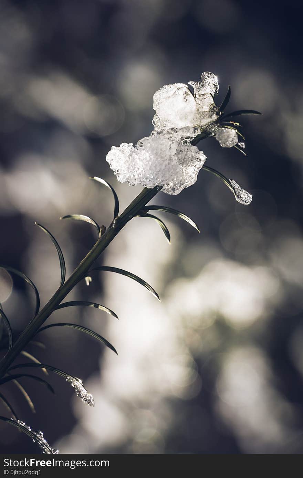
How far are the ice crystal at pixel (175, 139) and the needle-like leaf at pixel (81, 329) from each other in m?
0.057 metres

